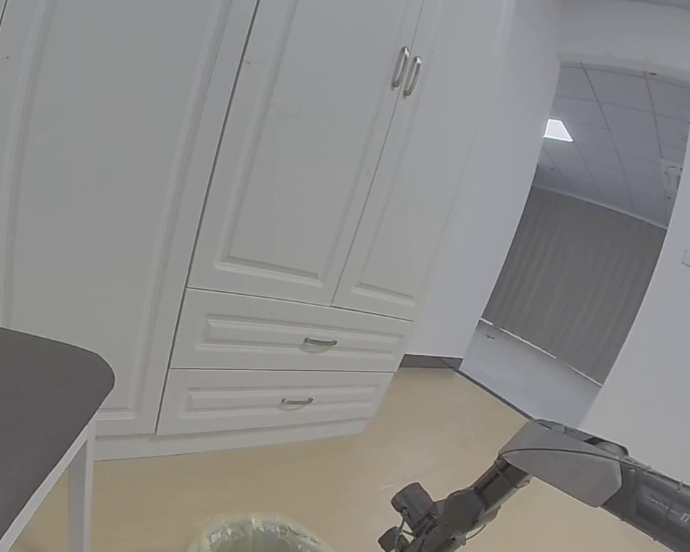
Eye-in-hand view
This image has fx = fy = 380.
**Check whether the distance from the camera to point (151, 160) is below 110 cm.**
yes

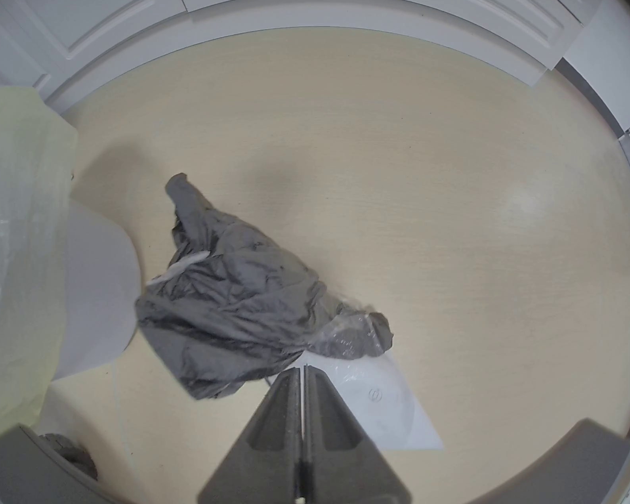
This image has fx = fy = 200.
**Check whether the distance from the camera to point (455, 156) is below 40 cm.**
yes

